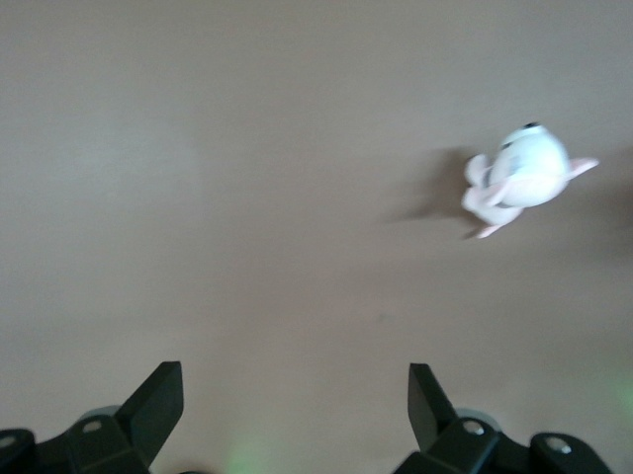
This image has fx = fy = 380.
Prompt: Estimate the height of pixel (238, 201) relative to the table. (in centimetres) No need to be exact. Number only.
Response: 0

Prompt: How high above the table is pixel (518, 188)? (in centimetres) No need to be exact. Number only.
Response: 15

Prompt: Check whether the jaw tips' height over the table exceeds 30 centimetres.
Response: Yes

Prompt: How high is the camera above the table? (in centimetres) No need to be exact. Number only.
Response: 64

